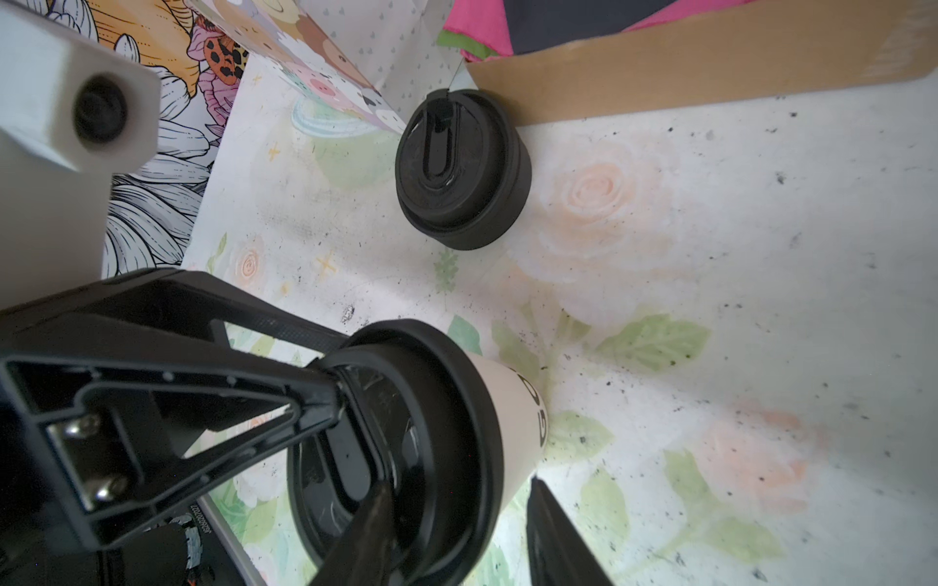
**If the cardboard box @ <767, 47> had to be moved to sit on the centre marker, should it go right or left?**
Left.

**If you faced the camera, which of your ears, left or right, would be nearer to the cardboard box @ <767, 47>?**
Left.

